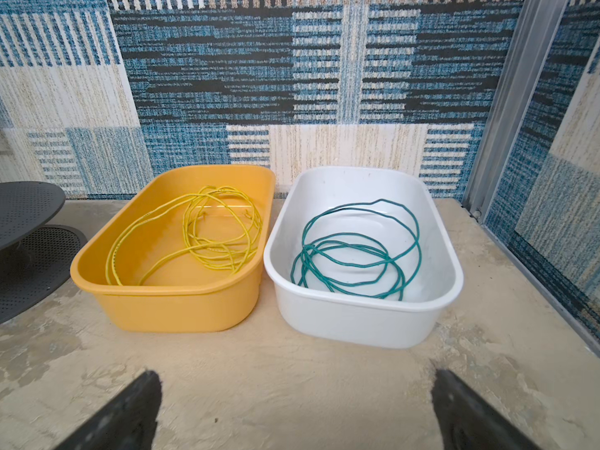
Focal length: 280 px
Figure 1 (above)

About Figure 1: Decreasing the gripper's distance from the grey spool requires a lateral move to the left.
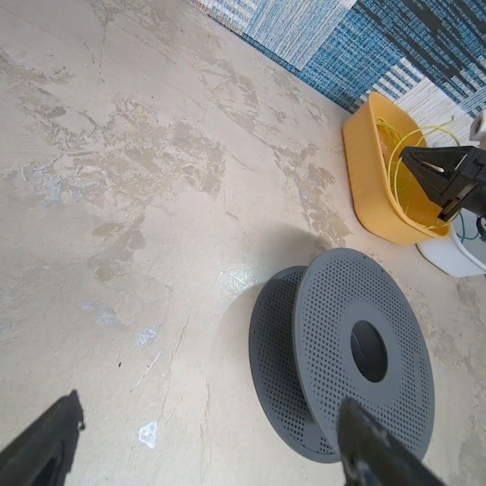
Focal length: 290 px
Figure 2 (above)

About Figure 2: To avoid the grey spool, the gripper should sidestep left.
